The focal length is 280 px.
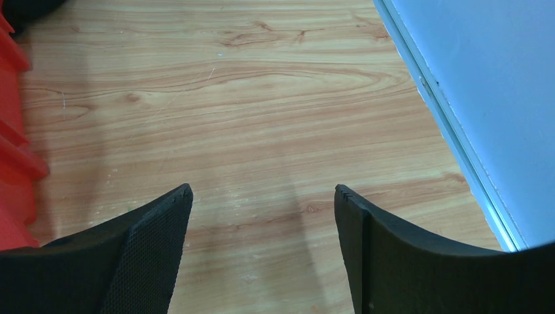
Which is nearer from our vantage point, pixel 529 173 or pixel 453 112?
pixel 529 173

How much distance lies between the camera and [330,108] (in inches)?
9.73

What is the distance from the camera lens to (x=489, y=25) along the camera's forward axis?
0.944 ft

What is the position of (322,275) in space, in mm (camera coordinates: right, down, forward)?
(32, 81, 188)

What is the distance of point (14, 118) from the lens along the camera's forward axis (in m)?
0.18

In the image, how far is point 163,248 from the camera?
0.11m

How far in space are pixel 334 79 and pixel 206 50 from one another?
119 mm

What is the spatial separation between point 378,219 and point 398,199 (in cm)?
14.3

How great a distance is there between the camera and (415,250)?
0.07 m

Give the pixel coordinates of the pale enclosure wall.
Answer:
(485,84)

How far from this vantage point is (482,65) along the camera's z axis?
11.88 inches

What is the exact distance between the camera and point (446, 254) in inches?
2.27

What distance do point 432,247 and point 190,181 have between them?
162 mm

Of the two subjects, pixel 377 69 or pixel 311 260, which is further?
pixel 377 69

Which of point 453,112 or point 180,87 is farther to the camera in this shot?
point 453,112

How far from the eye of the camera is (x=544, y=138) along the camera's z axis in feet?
0.85

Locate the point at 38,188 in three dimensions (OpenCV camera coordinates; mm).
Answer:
(-150, 21, 176)

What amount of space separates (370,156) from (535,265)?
201mm
